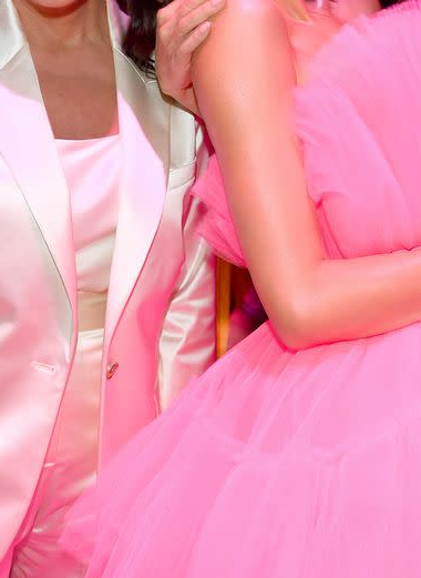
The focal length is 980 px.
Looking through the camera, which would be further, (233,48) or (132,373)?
(132,373)

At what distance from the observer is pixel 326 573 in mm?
1270

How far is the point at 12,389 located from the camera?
1.77 m

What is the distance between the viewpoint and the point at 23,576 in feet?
6.70

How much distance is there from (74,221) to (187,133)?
0.97ft

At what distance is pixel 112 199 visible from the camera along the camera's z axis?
6.09 feet

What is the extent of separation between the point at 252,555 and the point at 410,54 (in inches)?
31.2

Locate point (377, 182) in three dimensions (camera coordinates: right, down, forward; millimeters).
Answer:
(247, -158, 1460)

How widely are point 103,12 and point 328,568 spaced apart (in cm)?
129

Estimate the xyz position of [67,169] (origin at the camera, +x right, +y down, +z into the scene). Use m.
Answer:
(-0.27, -0.22, 1.83)

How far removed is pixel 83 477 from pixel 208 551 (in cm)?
65

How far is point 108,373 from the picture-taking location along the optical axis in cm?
179

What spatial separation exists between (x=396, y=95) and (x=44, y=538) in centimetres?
111

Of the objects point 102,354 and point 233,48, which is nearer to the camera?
point 233,48

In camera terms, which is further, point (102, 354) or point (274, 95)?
point (102, 354)

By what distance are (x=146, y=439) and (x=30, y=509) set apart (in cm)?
40

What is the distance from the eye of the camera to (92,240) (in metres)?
1.86

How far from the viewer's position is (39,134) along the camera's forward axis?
1.73 meters

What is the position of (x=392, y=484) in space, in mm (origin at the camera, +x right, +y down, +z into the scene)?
(236, 253, 1294)

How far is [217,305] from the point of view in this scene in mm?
2184

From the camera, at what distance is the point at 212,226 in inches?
68.2
